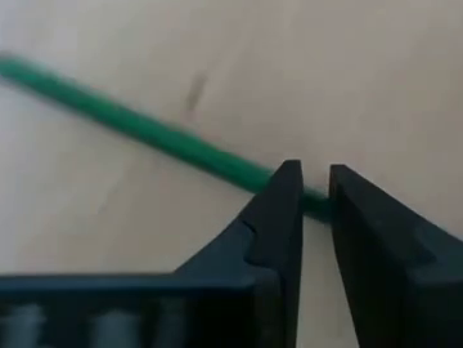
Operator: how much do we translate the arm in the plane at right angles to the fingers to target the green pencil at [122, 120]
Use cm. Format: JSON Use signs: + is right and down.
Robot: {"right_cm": -5.1, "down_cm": -1.8}
